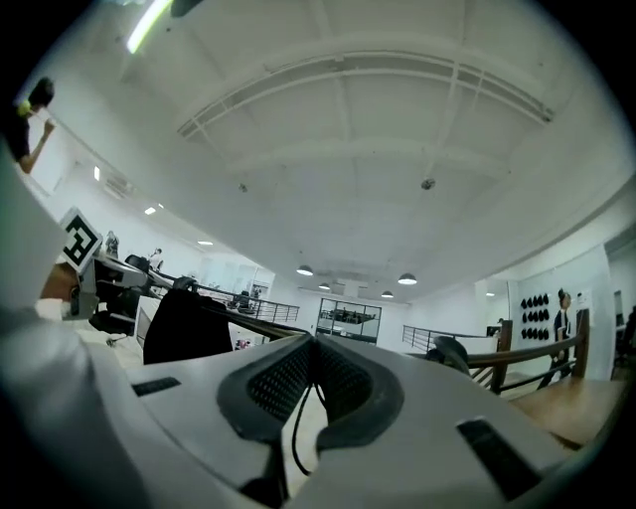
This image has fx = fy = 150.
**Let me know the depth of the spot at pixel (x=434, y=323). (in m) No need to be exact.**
I'd estimate 3.8 m.

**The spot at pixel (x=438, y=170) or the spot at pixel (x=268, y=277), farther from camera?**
The farther one is the spot at pixel (x=268, y=277).

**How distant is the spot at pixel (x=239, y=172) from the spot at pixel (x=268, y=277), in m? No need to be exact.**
That's roughly 3.9 m.

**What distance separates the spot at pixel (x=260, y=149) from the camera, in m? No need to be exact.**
2.2 m or so.

